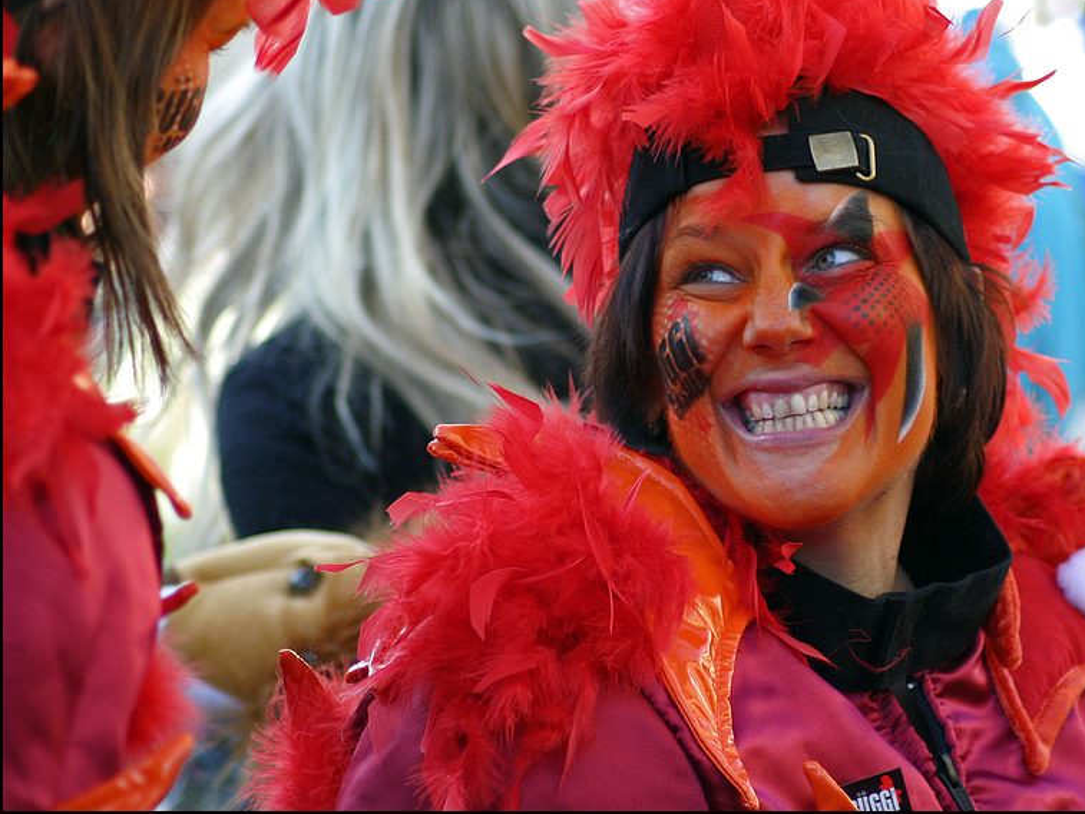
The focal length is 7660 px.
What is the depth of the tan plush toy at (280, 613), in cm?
370.7
